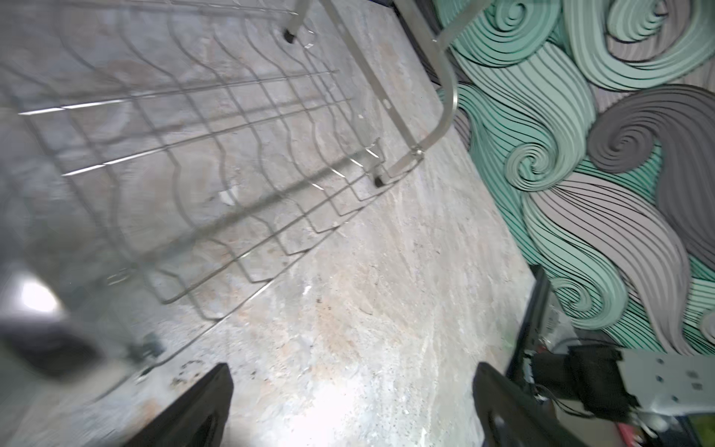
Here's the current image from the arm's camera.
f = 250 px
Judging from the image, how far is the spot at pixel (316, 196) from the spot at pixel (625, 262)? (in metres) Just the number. 0.70
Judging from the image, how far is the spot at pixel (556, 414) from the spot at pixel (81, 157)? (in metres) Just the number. 0.71
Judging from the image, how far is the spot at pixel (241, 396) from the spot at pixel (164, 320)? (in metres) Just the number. 0.08
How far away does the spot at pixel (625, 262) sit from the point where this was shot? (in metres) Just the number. 0.55
